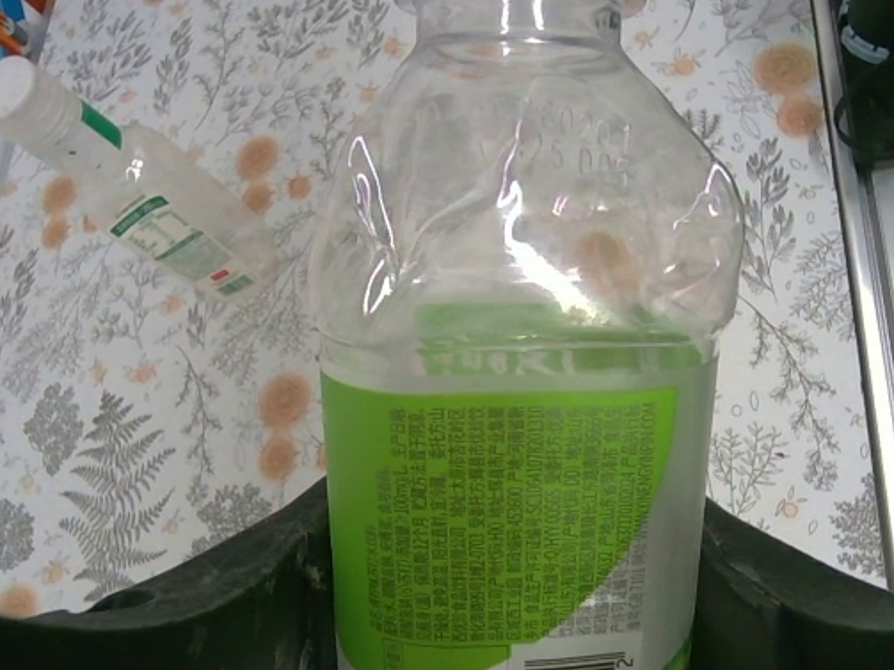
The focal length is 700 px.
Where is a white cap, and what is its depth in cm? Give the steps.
Pixel: (20, 98)
Endpoints: (1, 135), (48, 75)
Span in pixels = sqrt((48 - 1)^2 + (135 - 75)^2) = 76 px
Physical span ≈ 3.9 cm
Depth = focal length * physical span / span in pixels = 700 * 3.9 / 76 = 35.9 cm
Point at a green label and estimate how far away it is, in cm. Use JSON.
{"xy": [486, 510], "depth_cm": 8.0}
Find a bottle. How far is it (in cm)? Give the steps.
Pixel: (143, 187)
Endpoints: (94, 221), (159, 134)
Span in pixels = sqrt((159 - 94)^2 + (221 - 134)^2) = 109 px
Physical span ≈ 6.5 cm
Depth = focal length * physical span / span in pixels = 700 * 6.5 / 109 = 41.7 cm
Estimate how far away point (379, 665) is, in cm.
8.7
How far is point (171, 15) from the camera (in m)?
0.654
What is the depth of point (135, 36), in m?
0.658
